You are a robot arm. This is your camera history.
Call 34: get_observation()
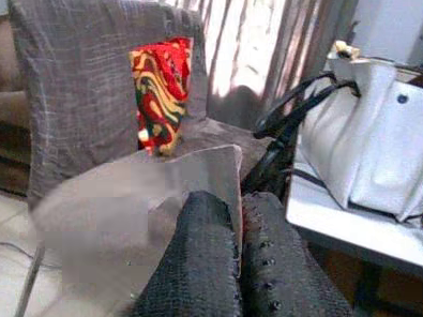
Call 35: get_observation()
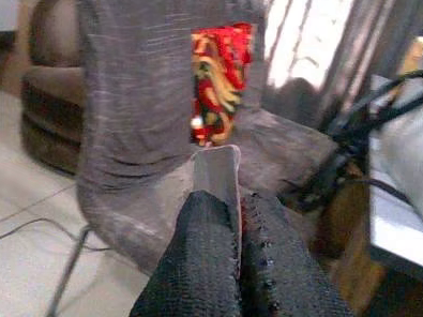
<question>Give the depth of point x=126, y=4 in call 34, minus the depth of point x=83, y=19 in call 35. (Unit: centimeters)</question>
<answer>35.7 centimeters</answer>
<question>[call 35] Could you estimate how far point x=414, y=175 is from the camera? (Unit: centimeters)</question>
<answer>53.6 centimeters</answer>
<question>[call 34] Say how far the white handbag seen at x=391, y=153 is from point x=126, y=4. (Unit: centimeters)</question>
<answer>86.0 centimeters</answer>
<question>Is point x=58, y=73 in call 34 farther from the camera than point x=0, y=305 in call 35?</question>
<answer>no</answer>
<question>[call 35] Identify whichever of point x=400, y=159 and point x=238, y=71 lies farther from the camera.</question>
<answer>point x=238, y=71</answer>
